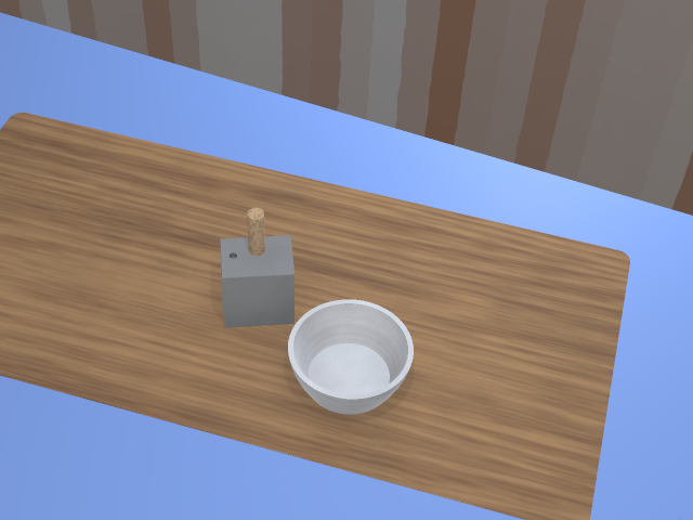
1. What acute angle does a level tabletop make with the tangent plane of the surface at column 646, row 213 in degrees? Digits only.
0
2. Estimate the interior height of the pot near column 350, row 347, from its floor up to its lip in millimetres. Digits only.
39
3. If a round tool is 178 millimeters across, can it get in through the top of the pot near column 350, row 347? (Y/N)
N
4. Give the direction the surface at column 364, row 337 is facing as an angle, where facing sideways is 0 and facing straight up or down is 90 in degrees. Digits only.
24
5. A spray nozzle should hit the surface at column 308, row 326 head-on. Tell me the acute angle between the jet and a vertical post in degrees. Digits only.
76
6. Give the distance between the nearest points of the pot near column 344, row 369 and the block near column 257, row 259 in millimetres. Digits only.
24
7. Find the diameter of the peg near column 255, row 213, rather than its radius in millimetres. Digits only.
14
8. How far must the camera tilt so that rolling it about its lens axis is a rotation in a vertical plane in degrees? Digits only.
47
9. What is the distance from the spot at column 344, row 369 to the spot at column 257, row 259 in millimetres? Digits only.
123
